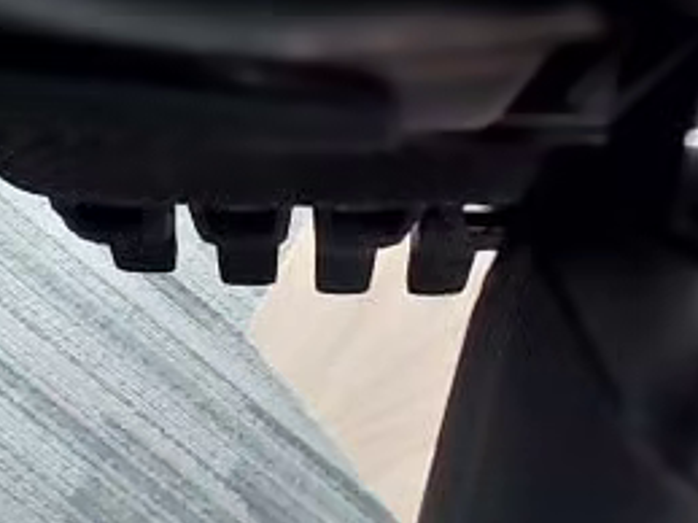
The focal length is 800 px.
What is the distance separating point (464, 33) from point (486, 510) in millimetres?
33

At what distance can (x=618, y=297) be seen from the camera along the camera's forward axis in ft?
0.17

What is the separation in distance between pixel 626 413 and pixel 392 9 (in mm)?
27

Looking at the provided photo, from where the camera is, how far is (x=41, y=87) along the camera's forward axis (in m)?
0.05

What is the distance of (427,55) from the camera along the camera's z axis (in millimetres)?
51

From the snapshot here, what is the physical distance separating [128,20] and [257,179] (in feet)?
0.07

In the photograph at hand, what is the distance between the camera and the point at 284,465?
22.29 inches

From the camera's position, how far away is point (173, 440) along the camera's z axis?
0.55 metres

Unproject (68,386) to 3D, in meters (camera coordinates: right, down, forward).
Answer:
(-0.194, 0.086, 0.539)

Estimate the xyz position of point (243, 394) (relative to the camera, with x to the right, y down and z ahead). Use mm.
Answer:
(-77, 97, 578)

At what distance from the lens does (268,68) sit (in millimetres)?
51

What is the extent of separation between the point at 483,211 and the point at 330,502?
1.701 ft

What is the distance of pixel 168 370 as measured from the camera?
56.7 cm

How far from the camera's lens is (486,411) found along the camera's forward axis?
0.06 meters

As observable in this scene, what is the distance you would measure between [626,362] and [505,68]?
2.0 cm

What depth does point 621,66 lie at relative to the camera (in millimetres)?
52

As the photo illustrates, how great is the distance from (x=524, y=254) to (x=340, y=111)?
1.8cm

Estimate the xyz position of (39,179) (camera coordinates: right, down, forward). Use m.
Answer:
(-0.028, -0.007, 0.072)
